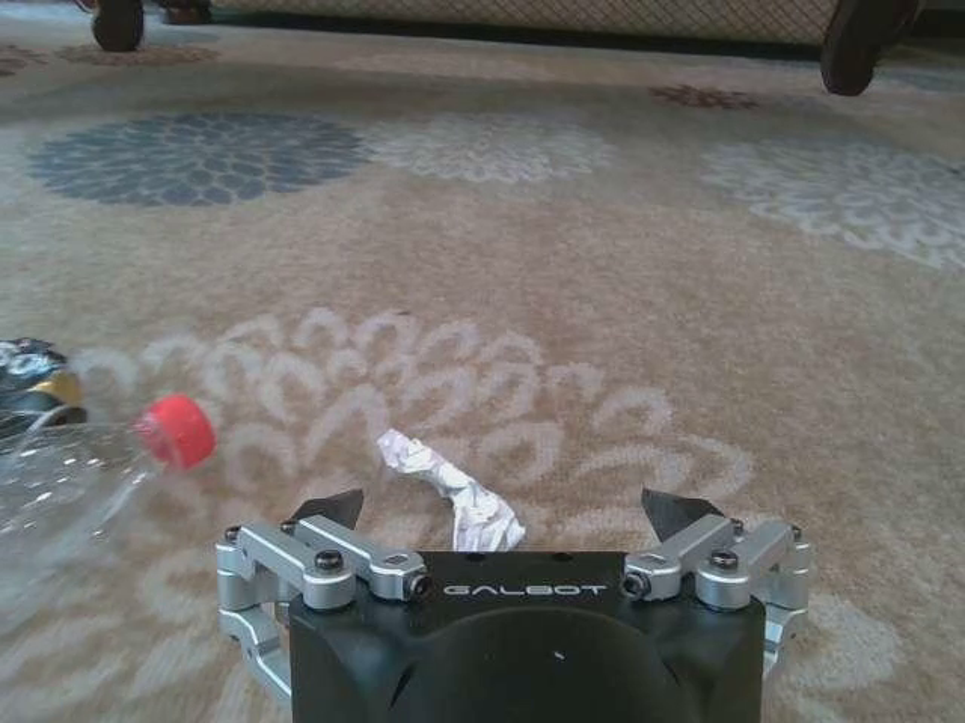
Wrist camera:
The physical width of the red cap comes out to 25 mm.
Measured point to point, the small white scrap at column 487, row 526 and the bottle at column 76, row 481 are 186 mm apart.
